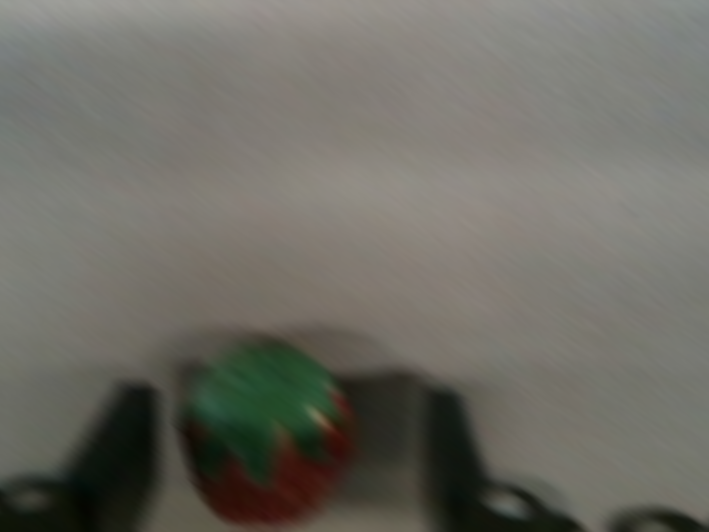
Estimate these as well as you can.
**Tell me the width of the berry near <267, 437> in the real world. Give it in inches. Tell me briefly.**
Looks like 1.2 inches.

